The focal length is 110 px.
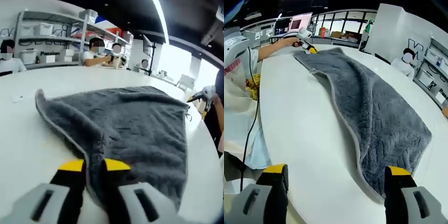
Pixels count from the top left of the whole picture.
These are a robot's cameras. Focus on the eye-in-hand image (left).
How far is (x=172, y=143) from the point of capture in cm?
17.6

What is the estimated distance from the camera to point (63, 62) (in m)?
1.959

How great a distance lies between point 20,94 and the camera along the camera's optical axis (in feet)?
0.772

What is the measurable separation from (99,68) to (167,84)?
0.928m

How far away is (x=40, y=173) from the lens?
0.086m

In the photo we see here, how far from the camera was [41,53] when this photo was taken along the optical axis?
199.5cm

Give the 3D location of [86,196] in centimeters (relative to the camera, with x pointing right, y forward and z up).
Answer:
(-2.2, 7.9, -8.7)

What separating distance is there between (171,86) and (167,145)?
132.0cm

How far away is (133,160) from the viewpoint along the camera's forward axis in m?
0.134

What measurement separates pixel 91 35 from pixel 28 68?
2.804 m

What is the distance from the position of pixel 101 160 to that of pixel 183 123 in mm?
285

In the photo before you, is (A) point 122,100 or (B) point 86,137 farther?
(A) point 122,100

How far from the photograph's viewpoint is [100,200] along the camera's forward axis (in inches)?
2.97

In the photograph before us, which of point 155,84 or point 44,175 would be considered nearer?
point 44,175

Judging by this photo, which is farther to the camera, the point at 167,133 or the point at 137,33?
the point at 137,33

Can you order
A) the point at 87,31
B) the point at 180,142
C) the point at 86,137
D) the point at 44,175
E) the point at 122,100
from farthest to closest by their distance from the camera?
the point at 87,31
the point at 122,100
the point at 180,142
the point at 86,137
the point at 44,175

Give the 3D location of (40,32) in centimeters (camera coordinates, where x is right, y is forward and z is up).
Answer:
(-125.1, 116.4, 148.6)

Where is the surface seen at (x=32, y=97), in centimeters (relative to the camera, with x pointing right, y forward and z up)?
(-23.0, 23.9, 4.4)

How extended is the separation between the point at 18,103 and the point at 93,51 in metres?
1.567

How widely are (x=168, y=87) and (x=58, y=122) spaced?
113.3 cm

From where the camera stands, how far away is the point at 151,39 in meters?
4.519

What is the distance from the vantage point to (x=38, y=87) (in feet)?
1.012

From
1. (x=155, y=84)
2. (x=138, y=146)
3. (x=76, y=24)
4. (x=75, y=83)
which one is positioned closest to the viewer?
(x=138, y=146)
